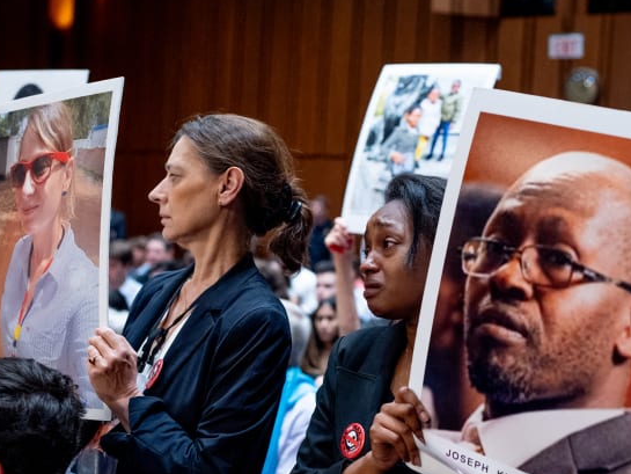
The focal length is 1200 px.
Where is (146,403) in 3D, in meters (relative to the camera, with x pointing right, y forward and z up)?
(-0.29, 2.10, -0.29)

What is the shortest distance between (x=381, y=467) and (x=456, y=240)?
0.37 meters

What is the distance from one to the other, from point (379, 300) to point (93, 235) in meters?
0.58

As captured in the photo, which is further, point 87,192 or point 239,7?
point 239,7

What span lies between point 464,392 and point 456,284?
0.49 ft

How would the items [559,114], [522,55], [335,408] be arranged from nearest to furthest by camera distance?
1. [559,114]
2. [335,408]
3. [522,55]

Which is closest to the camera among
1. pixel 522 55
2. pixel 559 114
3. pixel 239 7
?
pixel 559 114

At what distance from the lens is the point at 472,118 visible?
1.69 m

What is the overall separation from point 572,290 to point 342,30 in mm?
8367

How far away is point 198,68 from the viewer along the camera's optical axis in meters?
10.6

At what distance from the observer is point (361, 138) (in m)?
3.64

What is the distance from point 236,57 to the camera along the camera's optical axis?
10373 millimetres

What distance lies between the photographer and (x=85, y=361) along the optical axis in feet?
7.48

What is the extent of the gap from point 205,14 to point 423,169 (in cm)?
727

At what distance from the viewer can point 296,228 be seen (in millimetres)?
2426

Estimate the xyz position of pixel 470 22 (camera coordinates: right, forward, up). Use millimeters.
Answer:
(1152, 8942, 1588)

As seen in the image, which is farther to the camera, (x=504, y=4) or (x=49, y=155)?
(x=504, y=4)

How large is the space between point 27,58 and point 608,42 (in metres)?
5.18

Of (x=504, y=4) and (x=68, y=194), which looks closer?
(x=68, y=194)

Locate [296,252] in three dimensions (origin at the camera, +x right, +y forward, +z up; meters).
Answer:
(-0.04, 2.44, -0.03)

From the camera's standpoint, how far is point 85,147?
2297 mm

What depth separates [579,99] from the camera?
8.44 m

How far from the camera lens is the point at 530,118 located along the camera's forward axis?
5.33 feet
